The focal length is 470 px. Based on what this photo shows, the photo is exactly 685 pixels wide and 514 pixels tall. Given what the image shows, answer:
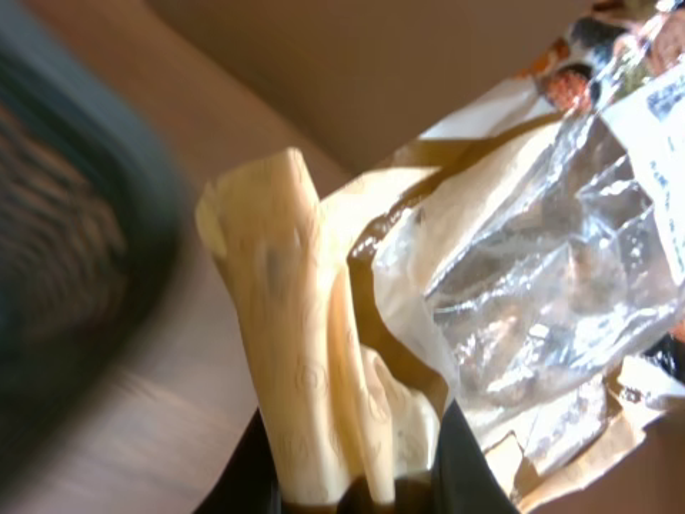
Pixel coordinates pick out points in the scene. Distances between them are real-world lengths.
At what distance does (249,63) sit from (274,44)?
51mm

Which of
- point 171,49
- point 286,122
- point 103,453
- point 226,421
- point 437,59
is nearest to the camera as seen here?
point 103,453

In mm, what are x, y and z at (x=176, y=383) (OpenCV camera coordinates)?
(-162, 123, 449)

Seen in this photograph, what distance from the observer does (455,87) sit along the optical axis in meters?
0.522

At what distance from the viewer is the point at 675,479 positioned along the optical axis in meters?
0.925

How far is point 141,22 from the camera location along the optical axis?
539 millimetres

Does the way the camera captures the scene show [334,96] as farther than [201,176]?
Yes

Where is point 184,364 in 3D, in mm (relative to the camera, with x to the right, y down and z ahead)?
(-156, 107, 458)

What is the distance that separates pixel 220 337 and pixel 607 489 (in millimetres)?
820

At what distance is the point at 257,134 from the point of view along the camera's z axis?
23.48 inches

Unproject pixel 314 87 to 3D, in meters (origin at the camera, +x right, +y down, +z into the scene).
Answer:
(-0.035, -0.213, 0.584)

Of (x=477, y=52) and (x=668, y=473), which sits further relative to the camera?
(x=668, y=473)

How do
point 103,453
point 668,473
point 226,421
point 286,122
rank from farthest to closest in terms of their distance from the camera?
point 668,473 > point 286,122 > point 226,421 > point 103,453

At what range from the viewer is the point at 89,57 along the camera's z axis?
1.601 ft

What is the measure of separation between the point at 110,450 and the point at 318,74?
46.0 centimetres

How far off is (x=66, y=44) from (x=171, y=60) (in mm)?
111

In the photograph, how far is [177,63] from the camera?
1.814 feet

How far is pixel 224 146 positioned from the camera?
56.1 centimetres

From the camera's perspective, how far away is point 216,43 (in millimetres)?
578

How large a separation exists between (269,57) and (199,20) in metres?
0.094

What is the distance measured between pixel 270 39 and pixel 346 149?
173mm

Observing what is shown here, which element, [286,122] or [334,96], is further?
[286,122]

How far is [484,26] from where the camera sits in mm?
460
